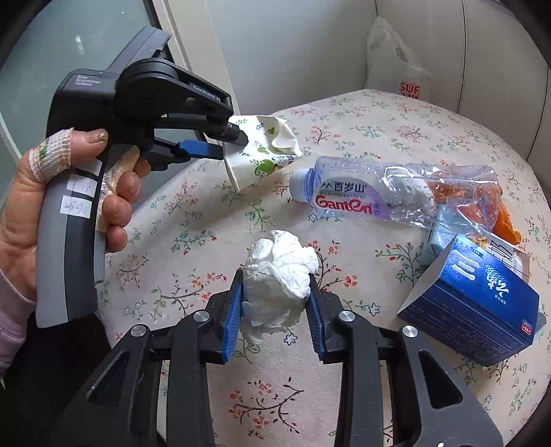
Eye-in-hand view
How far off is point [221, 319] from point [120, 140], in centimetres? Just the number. 12.2
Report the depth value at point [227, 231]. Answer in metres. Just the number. 0.214
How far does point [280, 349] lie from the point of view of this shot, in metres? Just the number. 0.137
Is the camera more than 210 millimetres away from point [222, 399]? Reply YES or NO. NO.
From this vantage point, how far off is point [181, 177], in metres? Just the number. 0.296
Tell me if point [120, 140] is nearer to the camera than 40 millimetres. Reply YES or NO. NO.
